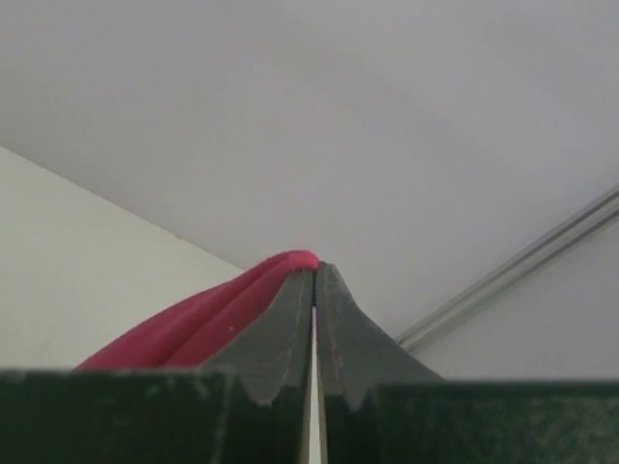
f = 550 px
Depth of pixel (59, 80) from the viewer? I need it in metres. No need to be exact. Its depth is about 0.68 m.
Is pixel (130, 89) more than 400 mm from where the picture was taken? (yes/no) yes
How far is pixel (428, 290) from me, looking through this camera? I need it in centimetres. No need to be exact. Estimated at 91 cm.
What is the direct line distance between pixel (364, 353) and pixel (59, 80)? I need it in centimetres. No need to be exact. The distance is about 71 cm.
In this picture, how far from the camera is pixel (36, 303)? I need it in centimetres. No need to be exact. 67 cm or so.
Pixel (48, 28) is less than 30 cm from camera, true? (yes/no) no
